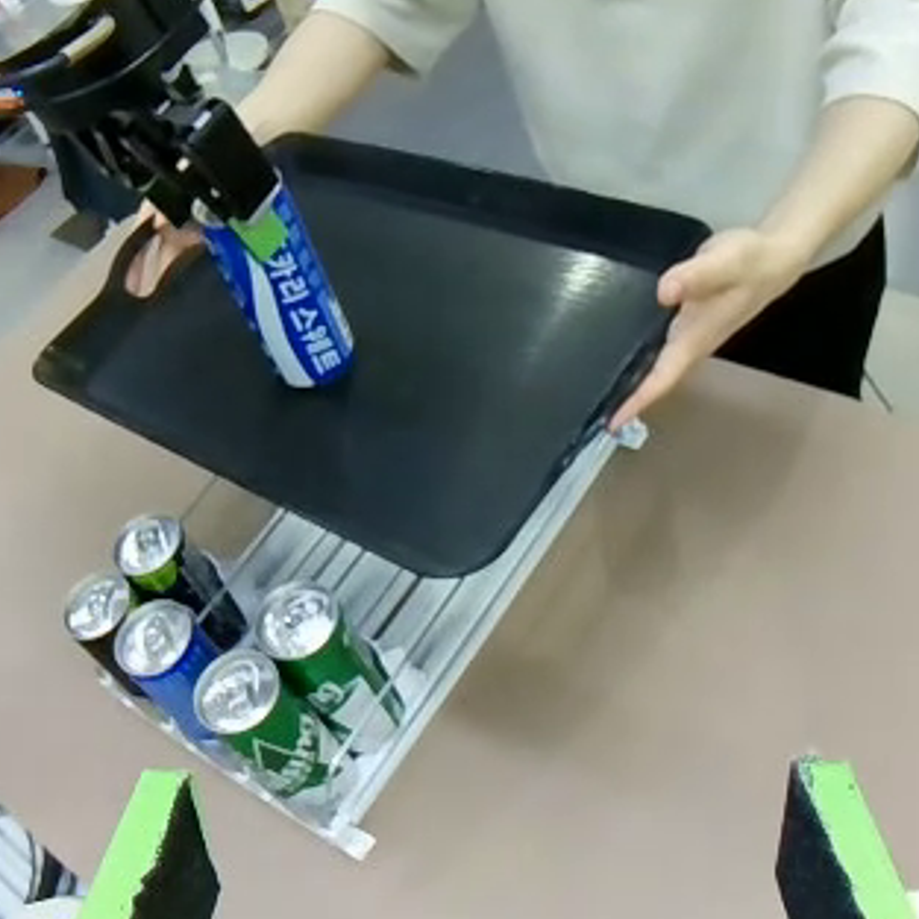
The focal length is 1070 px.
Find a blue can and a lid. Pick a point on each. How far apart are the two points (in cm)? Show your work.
Blue can: pixel (265, 256), depth: about 53.6 cm
Lid: pixel (154, 638), depth: about 59.7 cm
Offset across the image: about 22.8 cm
Depth offset = 59.7 - 53.6 = 6.1 cm
Straight-line distance = sqrt(offset across the image^2 + depth offset^2) = sqrt(22.8^2 + 6.1^2) = 23.6 cm
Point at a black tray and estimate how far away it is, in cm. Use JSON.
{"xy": [506, 321], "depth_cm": 63.4}
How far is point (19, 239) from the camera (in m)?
2.970
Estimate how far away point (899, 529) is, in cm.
70.2
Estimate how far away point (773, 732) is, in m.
0.630
